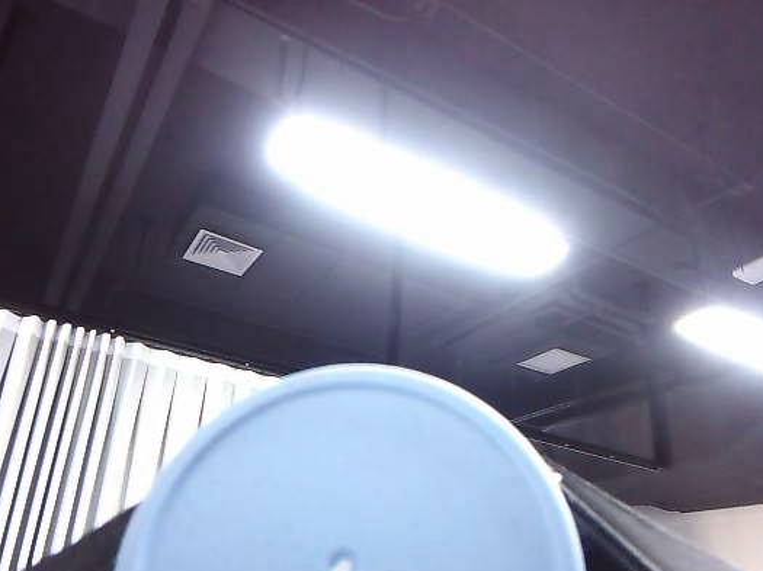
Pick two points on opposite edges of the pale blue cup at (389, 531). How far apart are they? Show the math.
True size ≈ 6.7 cm
Endpoints: (127, 531), (576, 531)
Size in pixels = 576 − 127 = 449 px
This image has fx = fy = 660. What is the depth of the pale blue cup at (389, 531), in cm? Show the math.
Distance from the camera = focal length × true size ÷ size in pixels = 660 × 6.7 ÷ 449 = 9.8 cm
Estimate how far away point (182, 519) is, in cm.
9.8
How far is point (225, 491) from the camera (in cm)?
10.0
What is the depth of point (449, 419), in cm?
10.7
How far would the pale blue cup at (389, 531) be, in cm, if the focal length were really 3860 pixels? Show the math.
Distance from the camera = focal length × true size ÷ size in pixels = 3860 × 6.7 ÷ 449 = 57.6 cm
